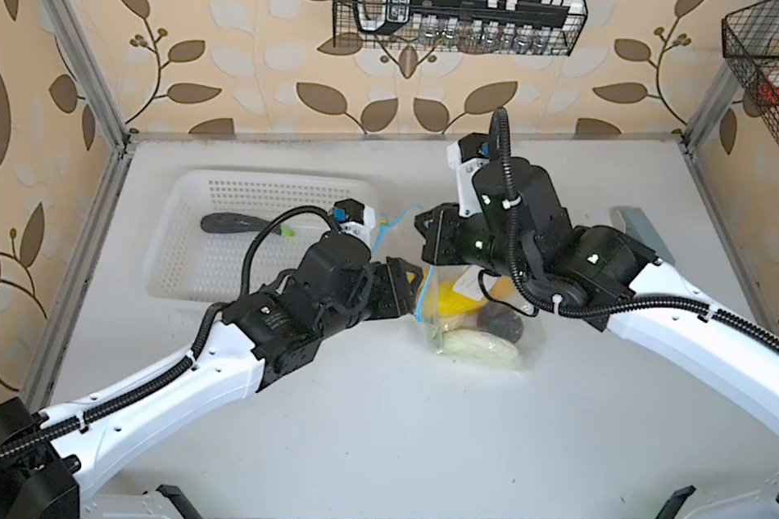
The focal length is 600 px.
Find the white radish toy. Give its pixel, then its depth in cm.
(490, 349), 88.0 cm
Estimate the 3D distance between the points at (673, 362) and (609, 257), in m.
0.10
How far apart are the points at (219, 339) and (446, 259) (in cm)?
25.1
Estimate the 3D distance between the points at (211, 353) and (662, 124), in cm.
107.5
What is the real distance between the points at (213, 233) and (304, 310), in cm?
52.1
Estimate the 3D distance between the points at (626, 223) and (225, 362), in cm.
78.3
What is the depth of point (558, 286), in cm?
52.8
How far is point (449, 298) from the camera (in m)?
0.85
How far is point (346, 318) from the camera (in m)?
0.66
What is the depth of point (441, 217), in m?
0.64
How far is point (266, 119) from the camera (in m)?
1.24
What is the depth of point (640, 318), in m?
0.49
